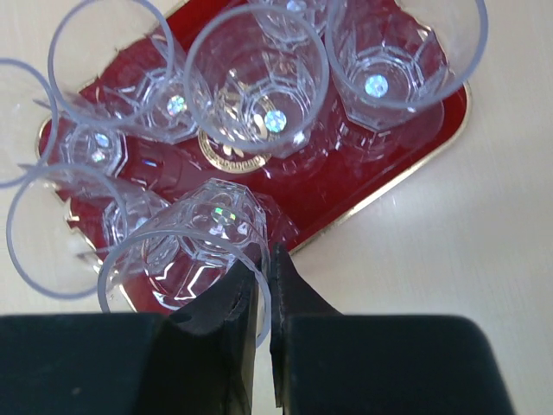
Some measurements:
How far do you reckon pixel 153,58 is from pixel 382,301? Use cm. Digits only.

20

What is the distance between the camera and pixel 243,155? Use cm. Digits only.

22

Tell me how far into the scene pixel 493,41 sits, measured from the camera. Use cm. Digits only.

20

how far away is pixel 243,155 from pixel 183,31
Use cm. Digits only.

9

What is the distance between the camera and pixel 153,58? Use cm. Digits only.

21

